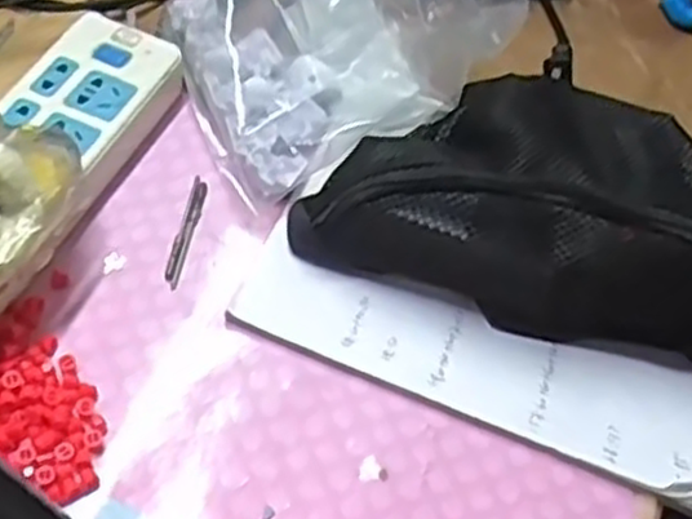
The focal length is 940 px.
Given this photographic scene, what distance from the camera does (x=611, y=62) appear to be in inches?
29.79

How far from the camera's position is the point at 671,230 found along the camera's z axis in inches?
20.03

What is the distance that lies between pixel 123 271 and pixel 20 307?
0.06 m

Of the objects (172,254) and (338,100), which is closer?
(172,254)

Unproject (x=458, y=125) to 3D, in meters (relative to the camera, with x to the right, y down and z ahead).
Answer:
(0.071, -0.084, 0.589)

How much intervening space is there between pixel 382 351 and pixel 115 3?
347mm

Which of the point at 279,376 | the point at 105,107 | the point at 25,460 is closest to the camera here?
the point at 25,460

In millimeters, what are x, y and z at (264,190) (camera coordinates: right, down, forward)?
(-52, -44, 590)

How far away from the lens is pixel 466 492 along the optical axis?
1.624ft

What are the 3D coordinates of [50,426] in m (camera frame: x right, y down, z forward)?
(-0.152, 0.086, 0.480)

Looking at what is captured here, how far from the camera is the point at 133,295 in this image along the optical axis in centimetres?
54.7

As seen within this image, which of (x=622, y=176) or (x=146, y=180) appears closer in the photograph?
(x=622, y=176)

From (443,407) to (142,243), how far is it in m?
0.21

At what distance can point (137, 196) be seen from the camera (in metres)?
0.59

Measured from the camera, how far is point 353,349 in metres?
0.54

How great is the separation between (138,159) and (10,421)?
202 mm

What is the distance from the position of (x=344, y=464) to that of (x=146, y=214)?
0.20m

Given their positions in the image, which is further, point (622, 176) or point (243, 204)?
point (243, 204)

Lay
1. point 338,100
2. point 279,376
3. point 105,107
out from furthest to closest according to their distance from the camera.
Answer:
point 338,100 → point 105,107 → point 279,376

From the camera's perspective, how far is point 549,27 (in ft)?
2.55

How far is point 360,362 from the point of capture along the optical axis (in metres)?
0.53

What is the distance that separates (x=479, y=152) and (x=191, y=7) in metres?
0.25

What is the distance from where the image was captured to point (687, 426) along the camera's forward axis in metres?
0.53
